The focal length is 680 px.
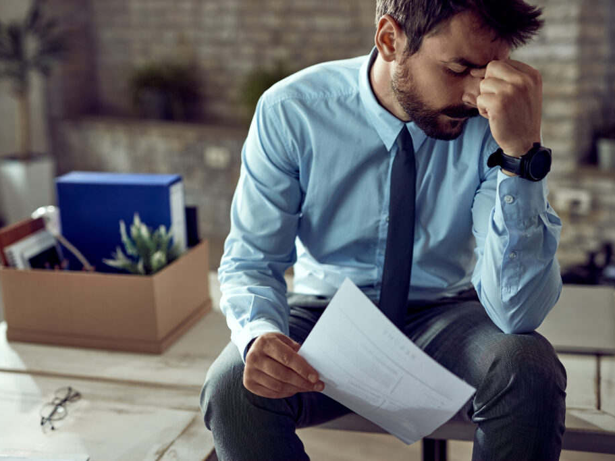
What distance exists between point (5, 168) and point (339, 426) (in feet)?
10.7

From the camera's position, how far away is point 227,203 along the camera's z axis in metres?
3.94

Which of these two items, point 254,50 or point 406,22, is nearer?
point 406,22

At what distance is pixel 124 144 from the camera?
13.6 feet

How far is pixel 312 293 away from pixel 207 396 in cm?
40

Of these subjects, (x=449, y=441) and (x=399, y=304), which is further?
(x=449, y=441)

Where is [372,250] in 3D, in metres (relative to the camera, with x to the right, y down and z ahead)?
(0.13, 0.04, 1.31)

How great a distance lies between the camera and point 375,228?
129cm

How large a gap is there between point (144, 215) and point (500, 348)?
2.69 feet

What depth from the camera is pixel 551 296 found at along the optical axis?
1122mm

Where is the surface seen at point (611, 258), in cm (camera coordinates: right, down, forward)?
(121, 11, 273)

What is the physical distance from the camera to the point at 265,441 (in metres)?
0.98

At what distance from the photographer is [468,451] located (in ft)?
6.11

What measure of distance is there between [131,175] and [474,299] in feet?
2.61

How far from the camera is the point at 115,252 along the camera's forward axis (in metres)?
1.53

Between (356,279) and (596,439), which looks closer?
(596,439)

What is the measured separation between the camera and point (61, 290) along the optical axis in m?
1.39

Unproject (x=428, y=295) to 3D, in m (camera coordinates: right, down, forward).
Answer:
(0.23, 0.13, 1.32)

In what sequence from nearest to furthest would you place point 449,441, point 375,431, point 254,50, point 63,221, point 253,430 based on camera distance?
point 253,430 < point 375,431 < point 63,221 < point 449,441 < point 254,50

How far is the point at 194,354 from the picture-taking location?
138 centimetres

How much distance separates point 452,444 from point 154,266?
1.01 metres

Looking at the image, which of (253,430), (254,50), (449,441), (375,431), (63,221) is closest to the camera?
(253,430)

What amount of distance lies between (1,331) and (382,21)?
105cm
